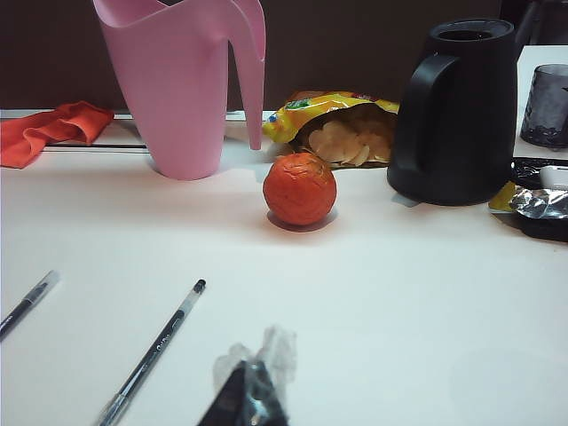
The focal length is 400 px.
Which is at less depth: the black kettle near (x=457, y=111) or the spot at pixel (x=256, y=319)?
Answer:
The spot at pixel (x=256, y=319) is closest.
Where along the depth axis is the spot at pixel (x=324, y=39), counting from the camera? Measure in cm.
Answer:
The depth is 61.4 centimeters.
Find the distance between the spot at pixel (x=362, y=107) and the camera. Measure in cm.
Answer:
55.5 centimeters or so.
